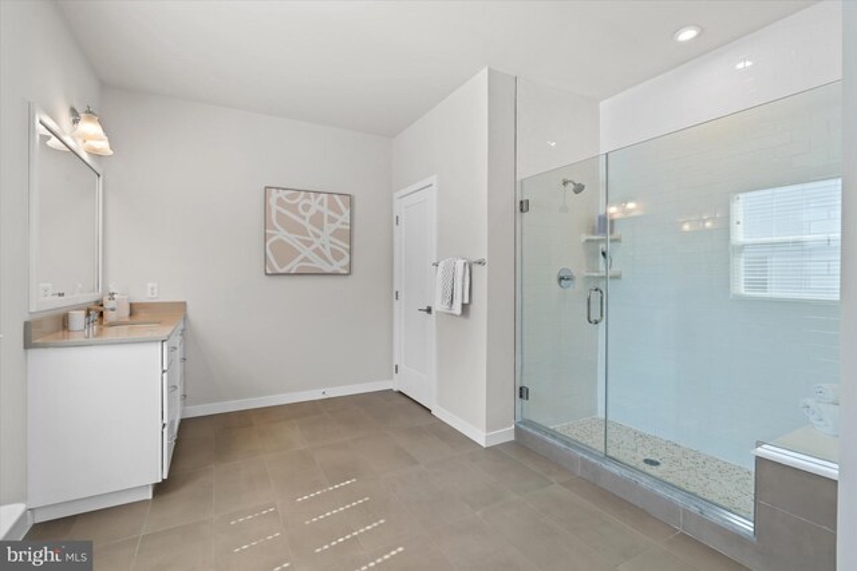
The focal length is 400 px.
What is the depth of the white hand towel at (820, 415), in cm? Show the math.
Edge pixels: (804, 400), (836, 435)
True size ≈ 22.1 cm
Apparent size = √((836 − 804)² + (435 − 400)²) = 47 px
Depth = focal length × true size / apparent size = 400 × 22.1 / 47 = 188.1 cm
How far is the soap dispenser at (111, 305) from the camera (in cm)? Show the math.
Edge pixels: (110, 291), (111, 322)
True size ≈ 22.4 cm
Apparent size = √((111 − 110)² + (322 − 291)²) = 31 px
Depth = focal length × true size / apparent size = 400 × 22.4 / 31 = 289.0 cm
